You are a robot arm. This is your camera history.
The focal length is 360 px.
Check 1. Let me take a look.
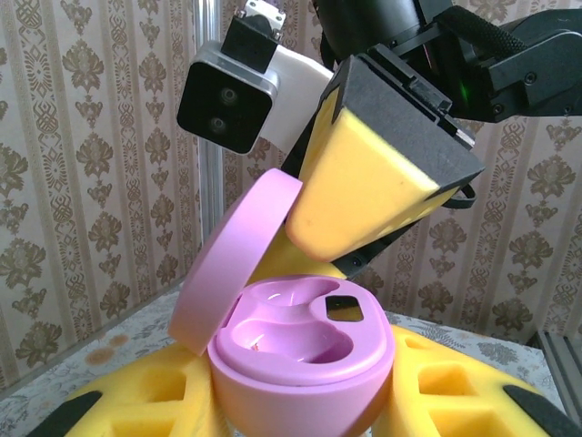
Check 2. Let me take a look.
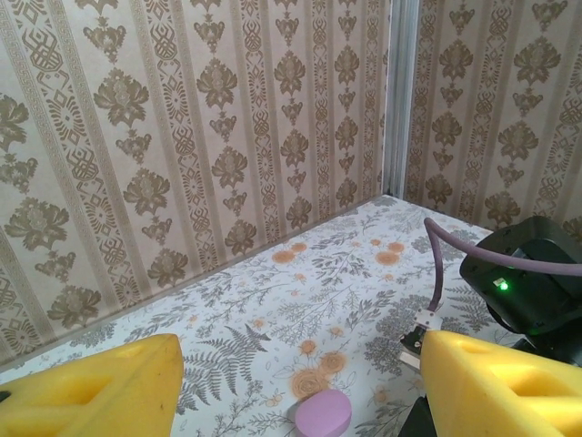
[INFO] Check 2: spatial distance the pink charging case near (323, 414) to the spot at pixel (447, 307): 0.253 m
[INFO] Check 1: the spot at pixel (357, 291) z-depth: 0.099 m
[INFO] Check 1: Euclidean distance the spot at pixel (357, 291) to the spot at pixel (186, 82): 0.124 m
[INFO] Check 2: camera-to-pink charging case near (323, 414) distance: 0.344 m
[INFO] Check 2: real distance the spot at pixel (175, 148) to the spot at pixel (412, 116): 0.534 m
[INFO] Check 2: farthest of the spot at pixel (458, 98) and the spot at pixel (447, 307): the spot at pixel (458, 98)
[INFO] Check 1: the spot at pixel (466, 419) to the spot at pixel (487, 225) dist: 0.672 m
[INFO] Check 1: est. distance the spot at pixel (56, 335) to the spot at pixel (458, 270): 0.724 m
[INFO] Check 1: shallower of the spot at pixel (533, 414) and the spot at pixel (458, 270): the spot at pixel (533, 414)
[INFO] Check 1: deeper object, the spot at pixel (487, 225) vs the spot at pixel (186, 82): the spot at pixel (487, 225)
